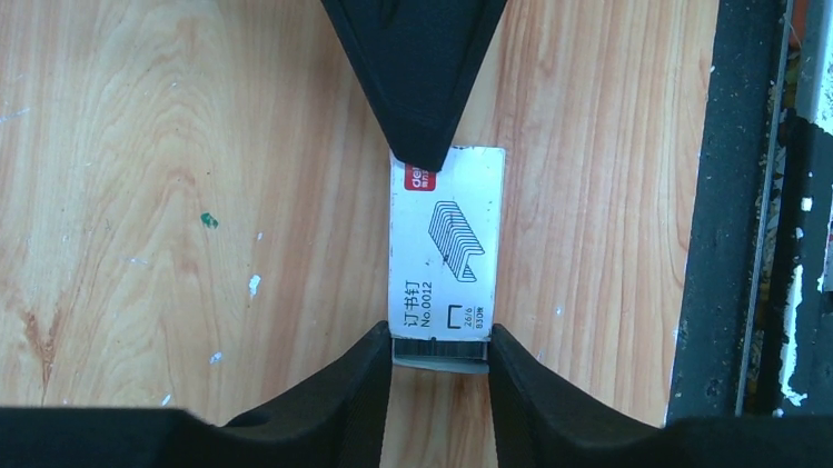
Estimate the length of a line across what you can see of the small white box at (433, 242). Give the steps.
True size ≈ 3.0 cm
Edge pixels: (389, 241), (497, 245)
Size in pixels = sqrt((497 - 389)^2 + (245 - 241)^2) = 108 px
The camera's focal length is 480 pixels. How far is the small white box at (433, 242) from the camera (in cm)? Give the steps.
Depth = focal length * true size / size in pixels = 480 * 3.0 / 108 = 13.3 cm
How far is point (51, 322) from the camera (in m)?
0.15
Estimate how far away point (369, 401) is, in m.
0.10
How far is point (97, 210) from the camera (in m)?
0.15
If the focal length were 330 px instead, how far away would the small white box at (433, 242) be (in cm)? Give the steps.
Depth = focal length * true size / size in pixels = 330 * 3.0 / 108 = 9.2 cm
